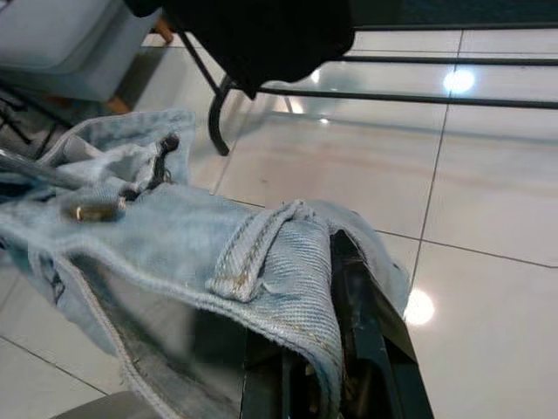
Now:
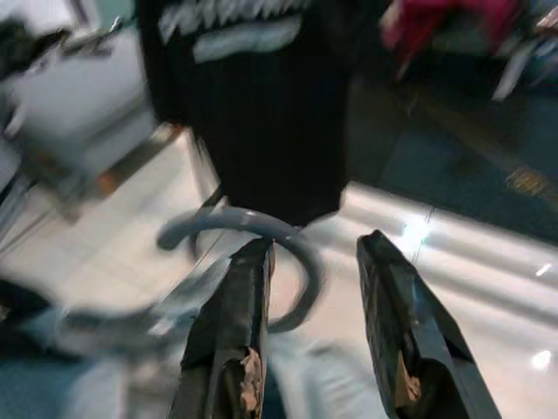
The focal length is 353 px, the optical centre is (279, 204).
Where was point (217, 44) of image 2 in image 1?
out of view
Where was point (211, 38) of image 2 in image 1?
out of view
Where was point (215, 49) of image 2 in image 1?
out of view
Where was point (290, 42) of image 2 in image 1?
out of view
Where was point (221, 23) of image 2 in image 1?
out of view
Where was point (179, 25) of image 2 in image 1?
out of view
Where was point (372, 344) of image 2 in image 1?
on the gripper
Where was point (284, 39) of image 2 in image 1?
out of view
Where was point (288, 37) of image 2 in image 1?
out of view
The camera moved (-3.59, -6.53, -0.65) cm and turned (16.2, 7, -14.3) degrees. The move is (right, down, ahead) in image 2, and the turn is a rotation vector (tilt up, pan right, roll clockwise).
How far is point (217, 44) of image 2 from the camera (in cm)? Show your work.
Match in image 1: out of view, so can't triangulate
Depth ≈ 55.9 cm
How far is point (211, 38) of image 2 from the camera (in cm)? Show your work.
Match in image 1: out of view, so can't triangulate
Depth ≈ 55.0 cm
